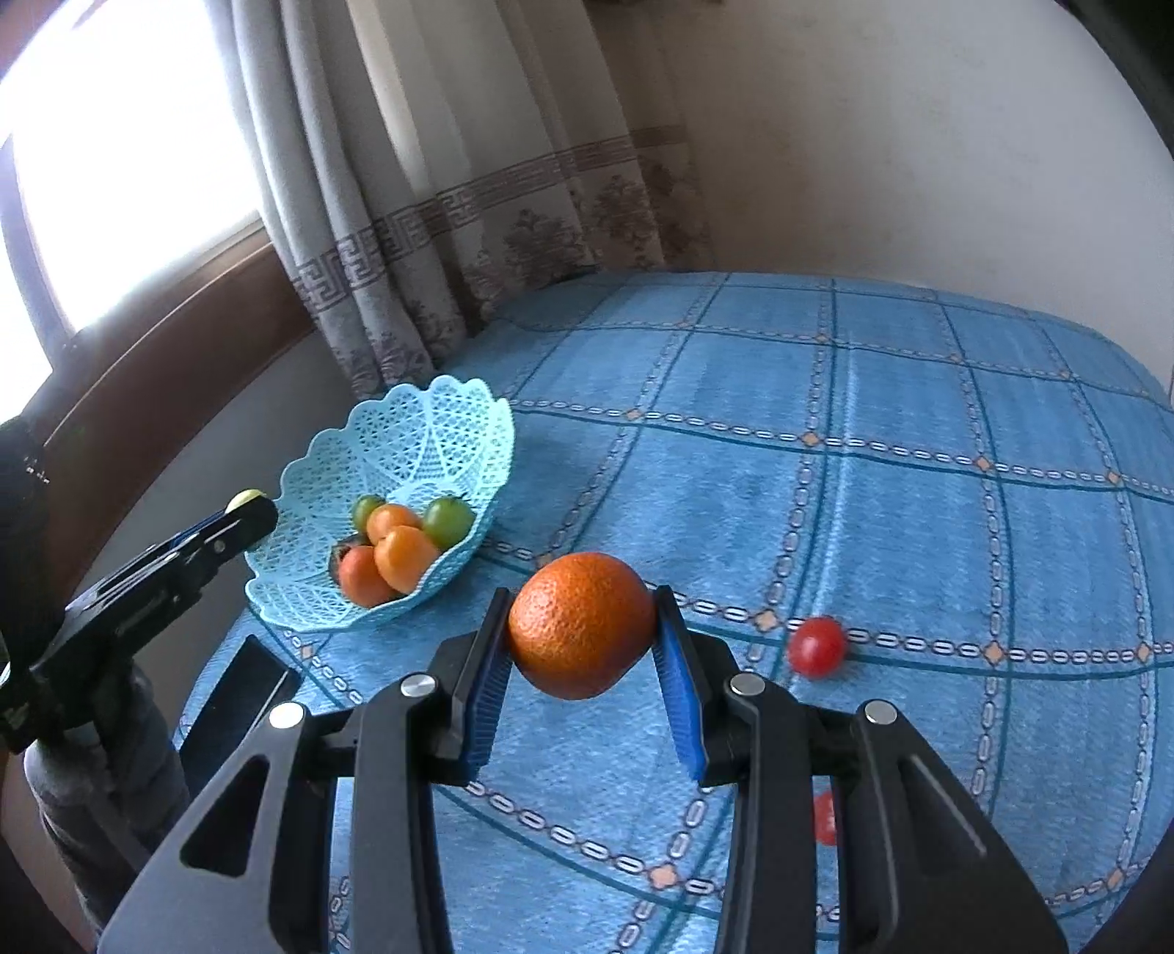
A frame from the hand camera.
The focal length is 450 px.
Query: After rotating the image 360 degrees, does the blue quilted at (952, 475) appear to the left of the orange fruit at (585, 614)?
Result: no
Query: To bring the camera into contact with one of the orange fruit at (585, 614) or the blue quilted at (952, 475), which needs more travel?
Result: the blue quilted
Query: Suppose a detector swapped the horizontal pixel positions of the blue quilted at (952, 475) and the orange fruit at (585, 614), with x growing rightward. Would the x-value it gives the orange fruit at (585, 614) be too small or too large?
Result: too large
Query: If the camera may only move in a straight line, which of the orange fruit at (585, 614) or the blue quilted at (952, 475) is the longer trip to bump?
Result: the blue quilted
